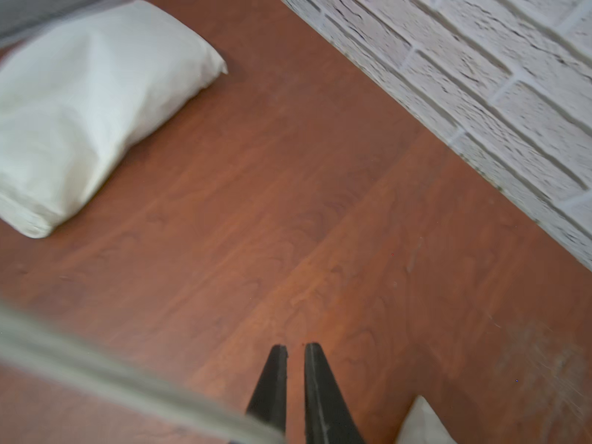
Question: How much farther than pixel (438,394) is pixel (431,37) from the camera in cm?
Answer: Pixel (431,37) is farther by 7.2 centimeters.

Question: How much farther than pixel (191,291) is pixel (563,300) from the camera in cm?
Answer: Pixel (563,300) is farther by 5.1 centimeters.

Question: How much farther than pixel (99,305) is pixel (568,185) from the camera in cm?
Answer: Pixel (568,185) is farther by 7.0 centimeters.

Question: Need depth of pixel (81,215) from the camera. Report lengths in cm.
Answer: 30.1 centimeters.

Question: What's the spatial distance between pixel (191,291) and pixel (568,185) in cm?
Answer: 51.6 centimeters or so.

